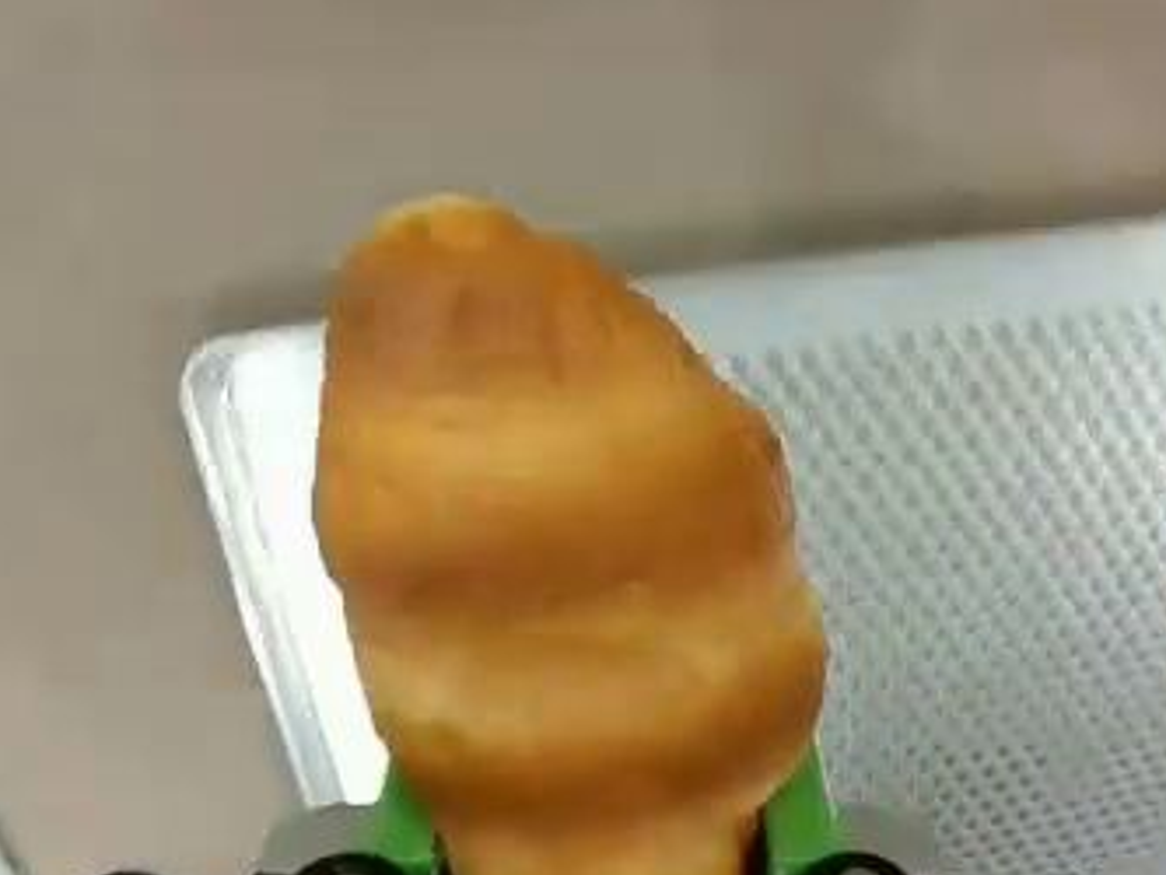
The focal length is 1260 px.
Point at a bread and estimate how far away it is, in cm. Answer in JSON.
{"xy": [554, 502], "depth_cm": 10.3}
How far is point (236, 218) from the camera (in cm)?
28.1
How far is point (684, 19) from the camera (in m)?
0.27
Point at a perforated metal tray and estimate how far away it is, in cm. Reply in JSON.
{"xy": [1031, 425], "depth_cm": 30.8}
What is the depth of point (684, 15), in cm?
26.6
